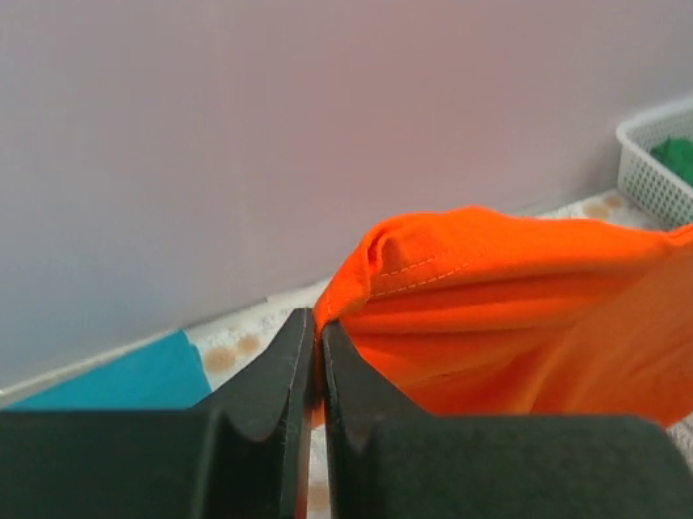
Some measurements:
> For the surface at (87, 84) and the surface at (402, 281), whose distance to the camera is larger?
the surface at (87, 84)
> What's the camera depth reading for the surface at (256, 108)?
48.5 centimeters
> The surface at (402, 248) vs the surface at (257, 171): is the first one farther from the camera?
no
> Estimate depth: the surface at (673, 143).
81.4 centimeters
